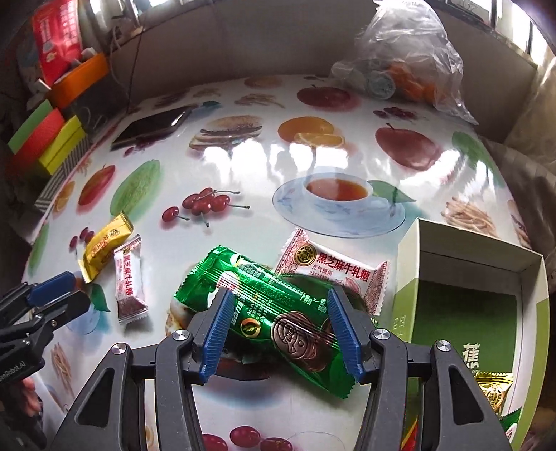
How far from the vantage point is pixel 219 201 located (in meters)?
0.190

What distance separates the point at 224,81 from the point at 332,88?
22.9cm

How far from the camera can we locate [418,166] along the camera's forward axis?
0.616 ft

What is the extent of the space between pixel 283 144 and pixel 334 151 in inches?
2.13

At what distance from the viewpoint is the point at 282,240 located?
161 mm

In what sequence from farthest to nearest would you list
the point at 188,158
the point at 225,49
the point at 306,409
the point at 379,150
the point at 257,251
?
the point at 225,49 → the point at 188,158 → the point at 379,150 → the point at 257,251 → the point at 306,409

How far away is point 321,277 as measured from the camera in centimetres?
12.6

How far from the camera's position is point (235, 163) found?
0.710 ft

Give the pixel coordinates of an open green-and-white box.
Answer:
(469,303)

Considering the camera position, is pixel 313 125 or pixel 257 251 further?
pixel 313 125

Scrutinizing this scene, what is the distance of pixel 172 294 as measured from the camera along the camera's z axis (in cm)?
14.7

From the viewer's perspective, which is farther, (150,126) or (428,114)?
(150,126)

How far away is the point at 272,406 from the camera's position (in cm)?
9.9

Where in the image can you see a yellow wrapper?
[494, 388]

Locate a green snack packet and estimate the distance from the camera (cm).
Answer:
[265, 306], 12.1 cm

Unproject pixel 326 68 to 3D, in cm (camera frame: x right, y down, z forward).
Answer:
(9.5, -31.2, 35.0)

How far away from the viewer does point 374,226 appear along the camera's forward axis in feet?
0.517

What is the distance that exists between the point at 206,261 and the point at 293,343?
0.085 meters

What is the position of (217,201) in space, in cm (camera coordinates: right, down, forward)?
(-5.4, -2.2, 19.1)

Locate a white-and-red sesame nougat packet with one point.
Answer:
(337,270)

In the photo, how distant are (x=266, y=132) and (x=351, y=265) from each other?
0.609ft
